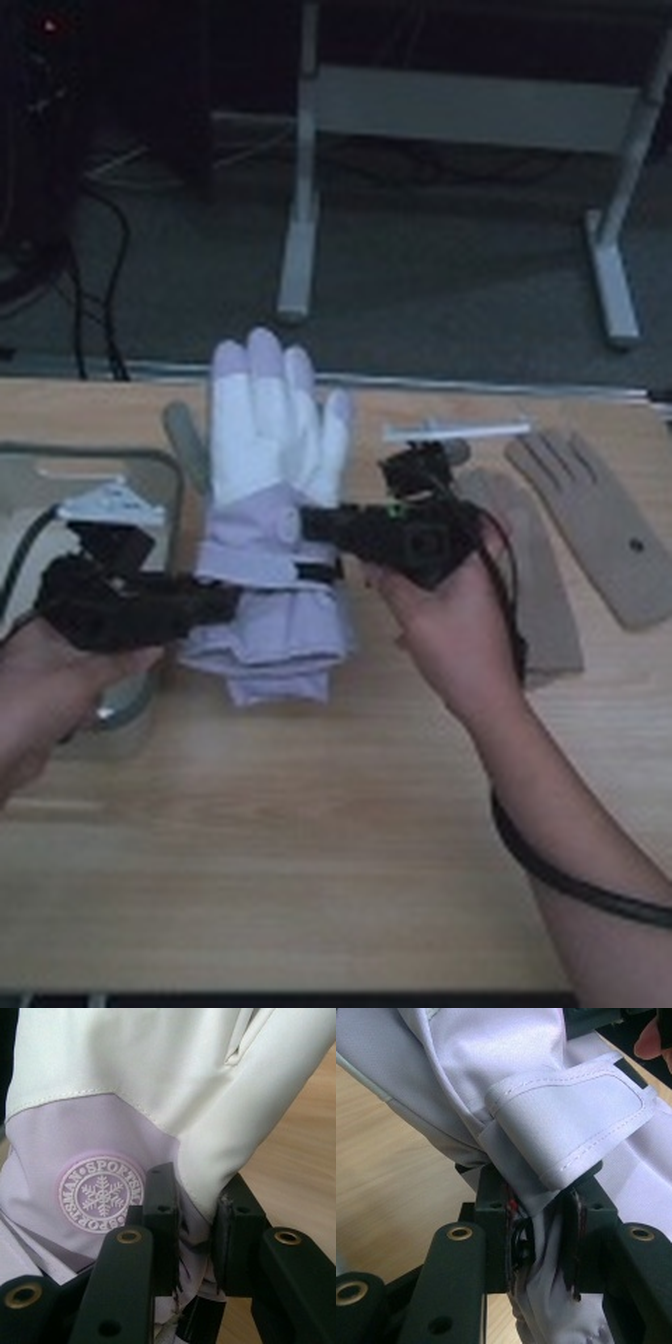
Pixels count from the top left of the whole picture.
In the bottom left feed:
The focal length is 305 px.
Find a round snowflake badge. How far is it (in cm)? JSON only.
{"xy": [101, 1193], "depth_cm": 9.3}
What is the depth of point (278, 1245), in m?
0.067
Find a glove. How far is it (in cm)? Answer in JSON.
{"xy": [144, 1064], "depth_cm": 8.7}
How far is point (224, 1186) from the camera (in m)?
0.093
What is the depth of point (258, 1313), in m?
0.077
